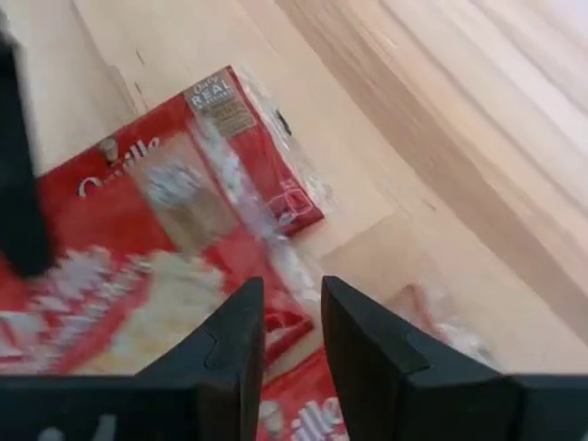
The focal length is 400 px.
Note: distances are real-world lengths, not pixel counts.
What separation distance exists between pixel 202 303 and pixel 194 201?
0.166ft

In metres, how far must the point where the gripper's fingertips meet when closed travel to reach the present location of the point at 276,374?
0.09

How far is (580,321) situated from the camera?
18.4 cm

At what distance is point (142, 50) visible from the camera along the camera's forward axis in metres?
0.24

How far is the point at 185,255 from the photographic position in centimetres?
18.9

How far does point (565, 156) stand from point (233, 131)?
0.17m

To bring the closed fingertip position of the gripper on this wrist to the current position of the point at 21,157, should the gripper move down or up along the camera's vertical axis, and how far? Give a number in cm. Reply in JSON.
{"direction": "up", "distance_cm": 4.0}

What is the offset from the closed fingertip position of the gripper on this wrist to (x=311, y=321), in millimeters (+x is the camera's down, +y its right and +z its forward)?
(28, 7, 77)

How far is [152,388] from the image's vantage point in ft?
0.11

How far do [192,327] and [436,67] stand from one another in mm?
189

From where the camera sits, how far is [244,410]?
6.5cm

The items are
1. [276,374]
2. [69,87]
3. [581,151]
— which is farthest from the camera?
[69,87]

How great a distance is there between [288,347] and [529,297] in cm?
11.2

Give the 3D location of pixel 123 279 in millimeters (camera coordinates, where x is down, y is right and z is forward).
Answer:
(29, -85, 188)

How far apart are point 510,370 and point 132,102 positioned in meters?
0.24

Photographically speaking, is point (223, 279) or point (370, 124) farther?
point (370, 124)

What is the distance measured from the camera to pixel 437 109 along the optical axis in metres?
0.22

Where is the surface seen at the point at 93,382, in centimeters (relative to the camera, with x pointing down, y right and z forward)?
(1.4, -1.7, 3.2)

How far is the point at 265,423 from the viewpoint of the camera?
17.0 cm

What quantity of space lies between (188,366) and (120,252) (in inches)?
5.98

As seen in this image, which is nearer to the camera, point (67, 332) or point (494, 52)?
point (67, 332)

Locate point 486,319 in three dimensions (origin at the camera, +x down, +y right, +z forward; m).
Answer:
(0.045, 0.087, 0.186)

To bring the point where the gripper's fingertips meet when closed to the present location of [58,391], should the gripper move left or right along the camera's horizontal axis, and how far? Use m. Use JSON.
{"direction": "left", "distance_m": 0.021}

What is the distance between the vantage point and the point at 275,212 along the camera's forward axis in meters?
0.19

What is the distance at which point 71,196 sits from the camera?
7.98 inches

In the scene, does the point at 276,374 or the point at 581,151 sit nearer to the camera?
the point at 276,374

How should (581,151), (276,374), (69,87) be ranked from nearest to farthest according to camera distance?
(276,374) → (581,151) → (69,87)
